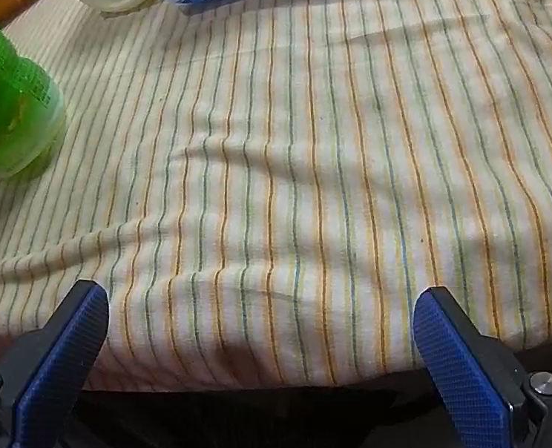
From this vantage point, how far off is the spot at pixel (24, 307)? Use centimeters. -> 18.5
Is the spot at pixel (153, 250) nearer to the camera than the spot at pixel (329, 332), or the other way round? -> spot at pixel (329, 332)
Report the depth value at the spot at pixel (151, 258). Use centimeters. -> 17.7
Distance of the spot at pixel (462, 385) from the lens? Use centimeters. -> 8.3
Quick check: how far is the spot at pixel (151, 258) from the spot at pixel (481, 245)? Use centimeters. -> 12.2
